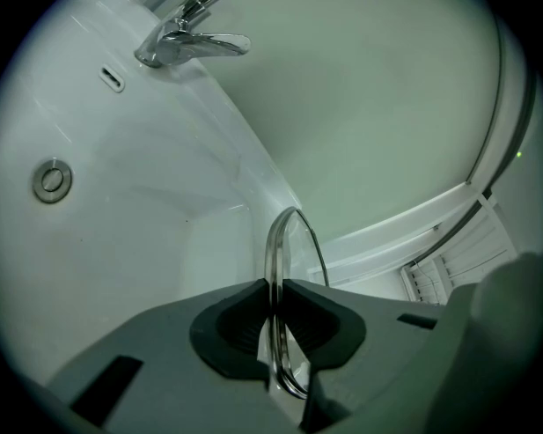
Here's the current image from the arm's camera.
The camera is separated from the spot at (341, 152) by 45.9 cm.
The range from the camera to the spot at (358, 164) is 50.4 cm.
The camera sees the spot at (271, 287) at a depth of 9.6 cm.
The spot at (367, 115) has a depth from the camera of 33.8 cm.
